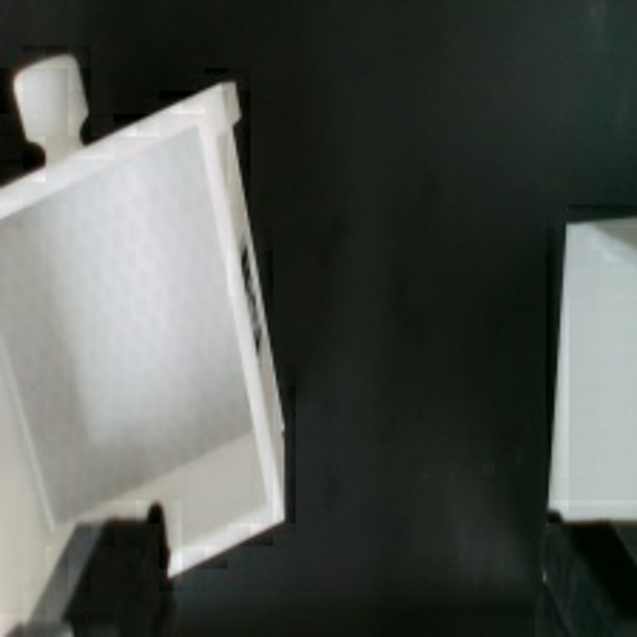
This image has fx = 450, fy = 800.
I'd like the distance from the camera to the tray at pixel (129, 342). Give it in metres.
0.183 m.
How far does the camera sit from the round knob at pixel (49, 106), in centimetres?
14.2 cm.
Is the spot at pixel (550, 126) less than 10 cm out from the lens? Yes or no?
No.
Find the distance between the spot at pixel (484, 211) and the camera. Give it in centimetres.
18.8 cm.
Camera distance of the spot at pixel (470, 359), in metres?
0.198 m.
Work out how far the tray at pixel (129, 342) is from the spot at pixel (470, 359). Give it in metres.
0.145 m.
